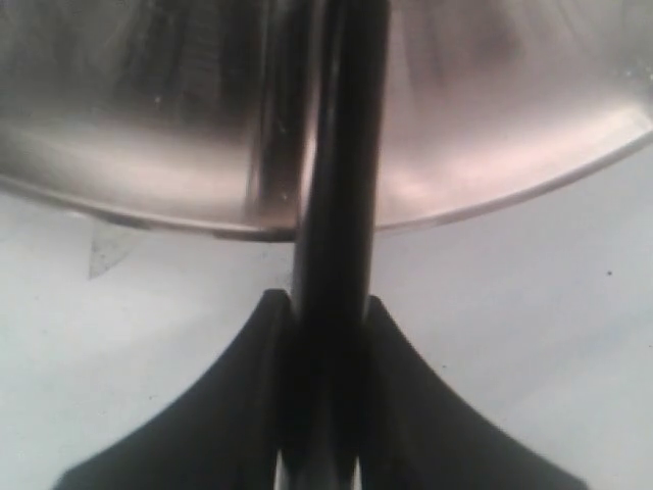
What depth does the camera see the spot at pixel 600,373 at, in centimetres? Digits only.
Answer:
17.1
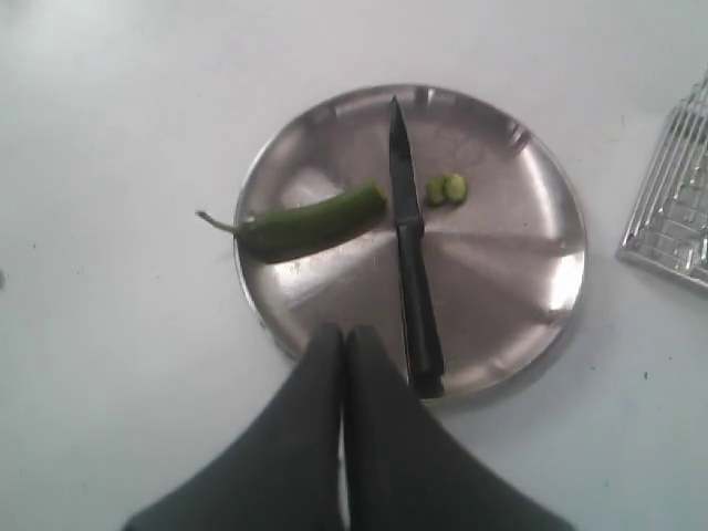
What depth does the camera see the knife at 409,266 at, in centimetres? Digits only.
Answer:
39.4
